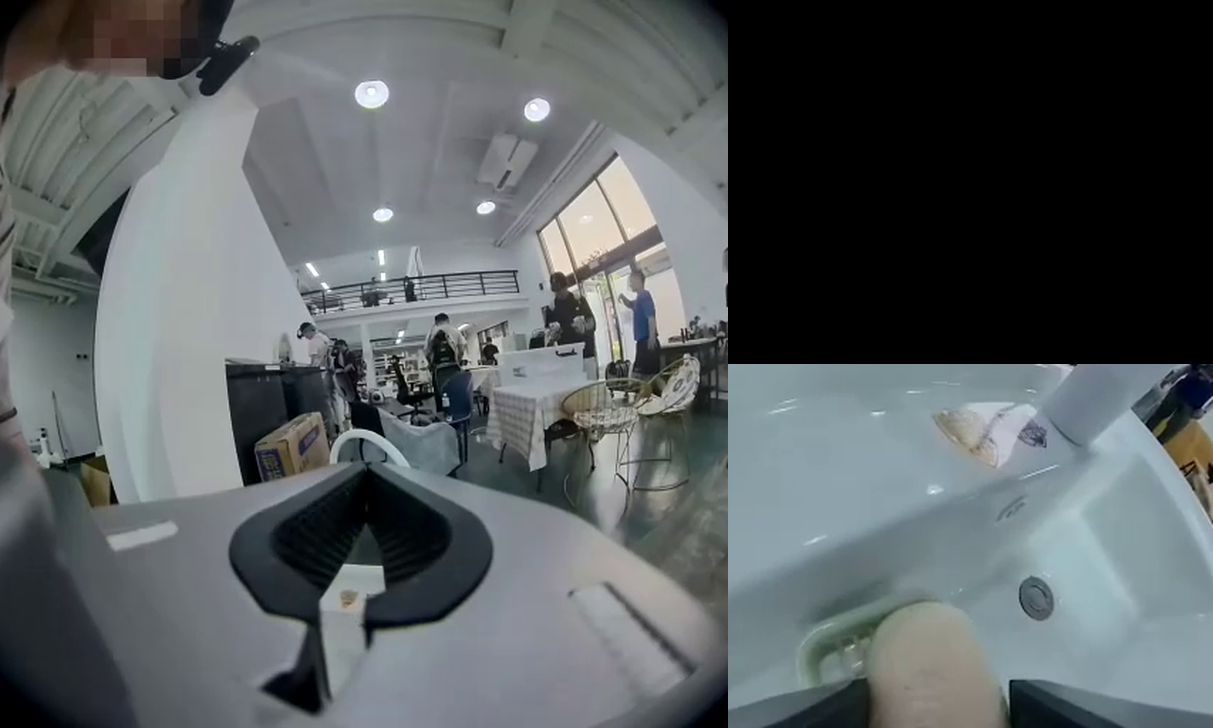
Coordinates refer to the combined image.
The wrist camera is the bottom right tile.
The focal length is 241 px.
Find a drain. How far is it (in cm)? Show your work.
Position in the image: (1035, 597)
Endpoints: (1036, 577), (1036, 619)
Span in the image = 619 - 577 = 42 px
Real span ≈ 5.8 cm
Depth = focal length * real span / span in the image = 241 * 5.8 / 42 = 33.3 cm
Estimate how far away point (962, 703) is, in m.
0.078
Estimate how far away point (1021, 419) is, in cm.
16.3
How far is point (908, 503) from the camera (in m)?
0.107
